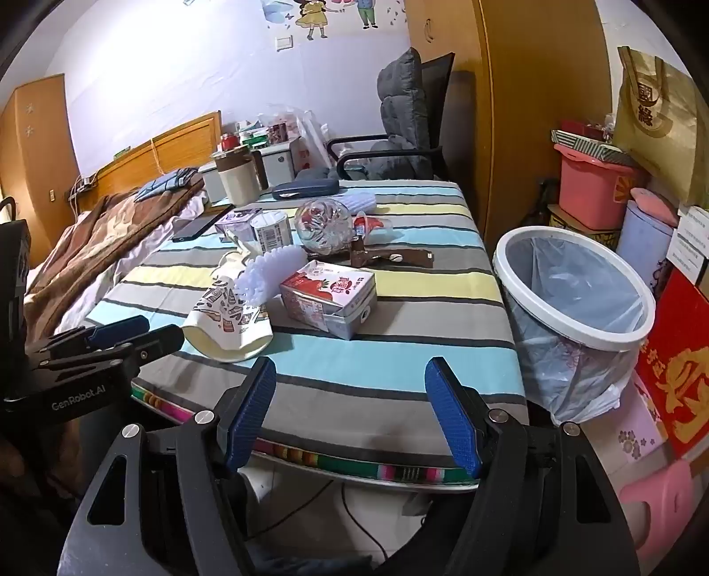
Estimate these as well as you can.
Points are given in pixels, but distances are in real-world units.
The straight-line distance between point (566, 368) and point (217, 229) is 20 inches.
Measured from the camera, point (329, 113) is 46 inches away.
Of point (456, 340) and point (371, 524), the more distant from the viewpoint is point (371, 524).
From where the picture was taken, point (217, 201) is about 40 inches away.
